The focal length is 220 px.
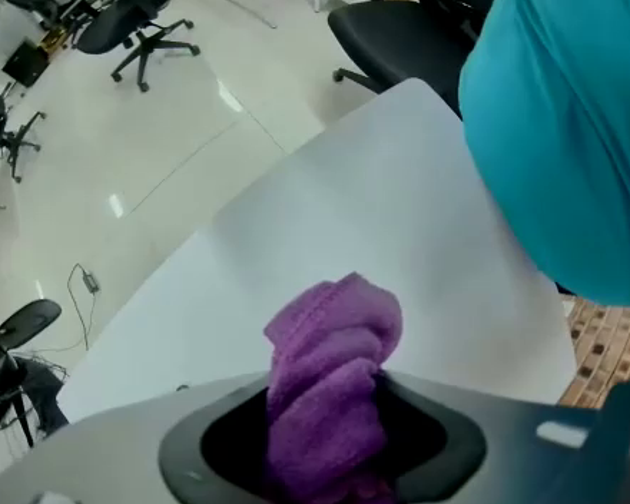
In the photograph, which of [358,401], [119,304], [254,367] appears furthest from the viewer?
[119,304]

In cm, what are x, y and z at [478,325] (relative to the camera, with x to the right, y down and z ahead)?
(17.8, 7.8, 19.5)

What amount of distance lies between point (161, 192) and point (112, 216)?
37.1cm

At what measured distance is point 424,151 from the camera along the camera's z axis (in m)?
0.199

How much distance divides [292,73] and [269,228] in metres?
1.245

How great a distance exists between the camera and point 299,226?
194 millimetres

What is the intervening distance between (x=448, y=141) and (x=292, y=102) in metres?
1.046

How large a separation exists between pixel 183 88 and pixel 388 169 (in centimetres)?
146.0

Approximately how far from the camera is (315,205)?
0.195 metres

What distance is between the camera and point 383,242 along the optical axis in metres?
0.196

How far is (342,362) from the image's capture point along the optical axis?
88mm

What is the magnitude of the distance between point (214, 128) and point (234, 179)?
0.330 metres

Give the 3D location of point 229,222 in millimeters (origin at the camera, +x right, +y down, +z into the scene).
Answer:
(-78, -28, 192)

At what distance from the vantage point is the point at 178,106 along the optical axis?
0.992 metres

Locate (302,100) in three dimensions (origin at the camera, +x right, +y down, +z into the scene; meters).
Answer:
(-0.059, -0.769, 0.987)

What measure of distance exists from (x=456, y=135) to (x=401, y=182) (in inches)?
3.72

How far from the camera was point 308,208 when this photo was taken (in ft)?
0.639

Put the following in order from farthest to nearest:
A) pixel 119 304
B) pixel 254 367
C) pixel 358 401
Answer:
1. pixel 119 304
2. pixel 254 367
3. pixel 358 401

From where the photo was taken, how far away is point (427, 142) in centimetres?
20.0

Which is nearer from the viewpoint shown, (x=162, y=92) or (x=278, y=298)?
(x=278, y=298)

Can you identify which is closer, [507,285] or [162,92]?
[507,285]

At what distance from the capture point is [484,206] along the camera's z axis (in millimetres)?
199

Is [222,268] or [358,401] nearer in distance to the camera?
[358,401]
